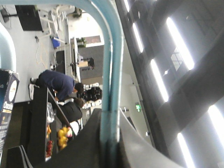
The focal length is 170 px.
Where along the depth axis is the blue handle at x=112, y=70, counting from the camera? Use cm.
about 8.5 cm
Where along the depth axis is pixel x=121, y=158, counting from the camera? Use cm.
about 6.3 cm
Where along the depth axis is pixel x=107, y=82, counting from the camera? Use cm.
about 8.8 cm
Where along the depth axis is pixel x=6, y=31, counting from the camera? Use cm.
about 26.0 cm
Where along the depth axis is pixel x=7, y=47, counting from the camera? Use cm.
about 21.1 cm
Where along the depth axis is pixel x=13, y=66, counting from the camera? Use cm.
about 23.5 cm
What's the depth to pixel x=115, y=50? Use cm.
about 8.3 cm
Compute the depth of pixel x=104, y=38 in camera coordinates. Use cm.
about 8.7 cm
